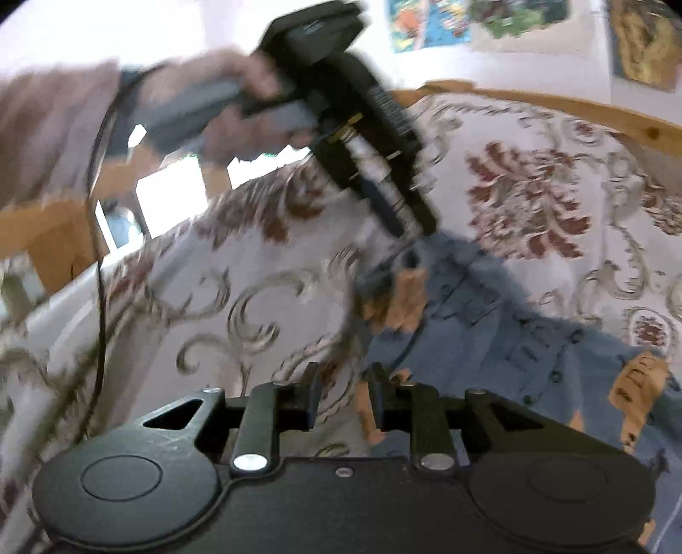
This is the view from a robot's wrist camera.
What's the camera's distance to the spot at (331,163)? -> ~24.8cm
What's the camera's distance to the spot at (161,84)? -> ~15.8cm
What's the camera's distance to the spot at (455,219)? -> ~28.3cm
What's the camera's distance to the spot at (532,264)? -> ~25.3cm
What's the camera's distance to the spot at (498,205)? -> ~28.6cm
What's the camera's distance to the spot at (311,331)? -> ~20.4cm
